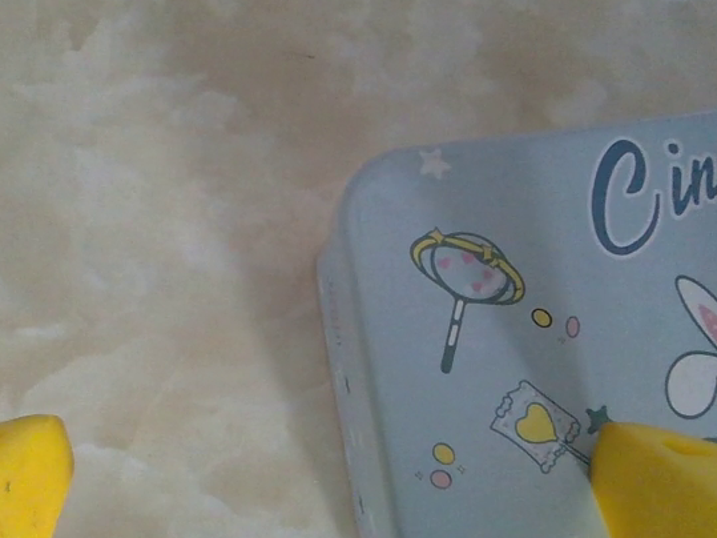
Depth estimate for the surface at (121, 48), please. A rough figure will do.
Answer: roughly 0.17 m
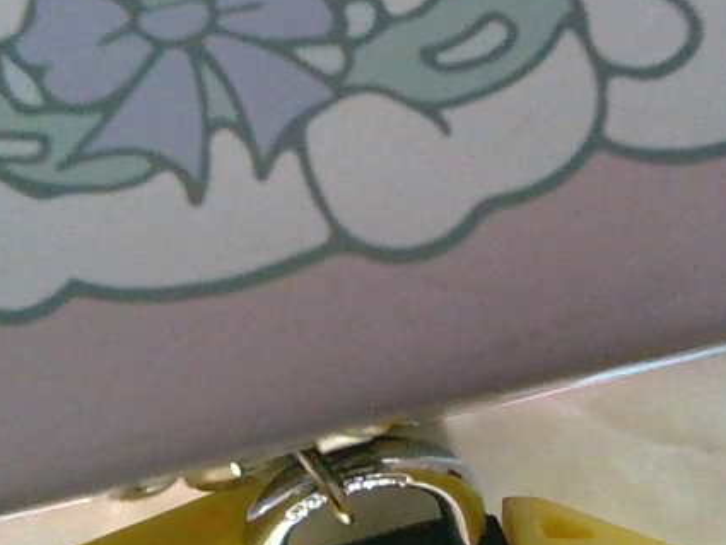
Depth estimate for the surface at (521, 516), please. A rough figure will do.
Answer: roughly 0.08 m
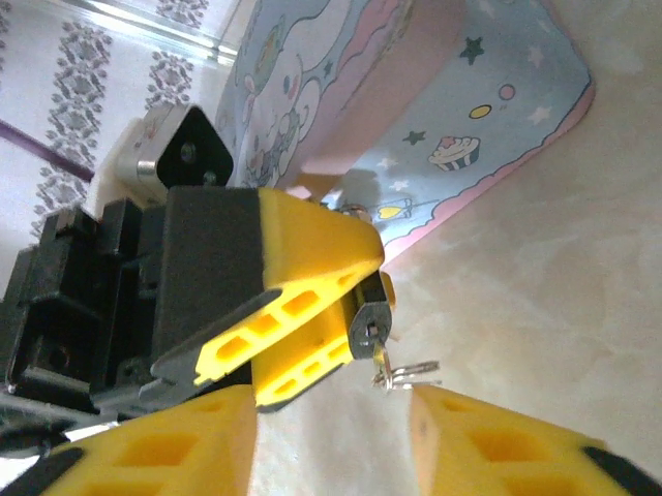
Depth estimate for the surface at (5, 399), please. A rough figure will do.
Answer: roughly 0.10 m
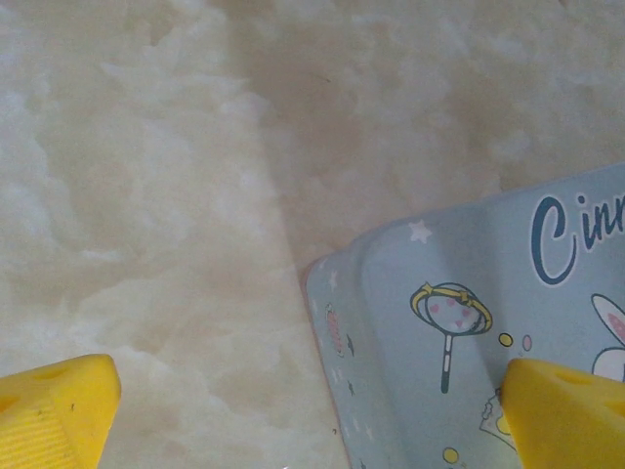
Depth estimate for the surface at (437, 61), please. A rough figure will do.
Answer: roughly 0.19 m
